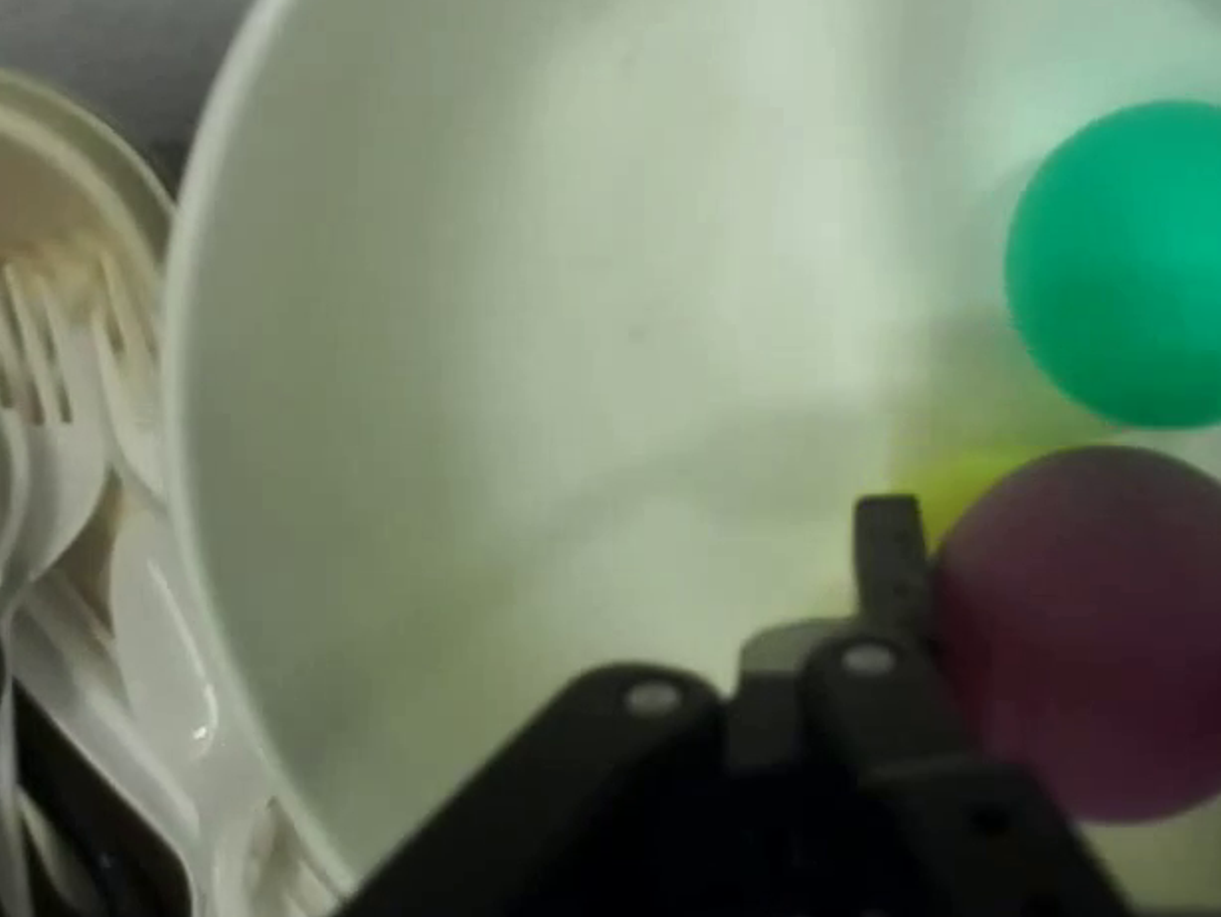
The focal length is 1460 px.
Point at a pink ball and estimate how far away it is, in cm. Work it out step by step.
Pixel: (1116, 603)
Endpoints: (1037, 460), (1206, 800)
Apparent size = √((1206 - 1037)² + (800 - 460)²) = 380 px
Actual size ≈ 4.0 cm
Distance from the camera = focal length × actual size / apparent size = 1460 × 4.0 / 380 = 15.4 cm
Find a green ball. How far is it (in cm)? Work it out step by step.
Pixel: (1170, 241)
Endpoints: (1173, 102), (1173, 426)
Apparent size = 426 - 102 = 324 px
Actual size ≈ 4.2 cm
Distance from the camera = focal length × actual size / apparent size = 1460 × 4.2 / 324 = 18.9 cm
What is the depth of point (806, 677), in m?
0.125
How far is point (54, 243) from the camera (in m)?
0.227
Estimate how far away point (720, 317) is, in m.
0.211
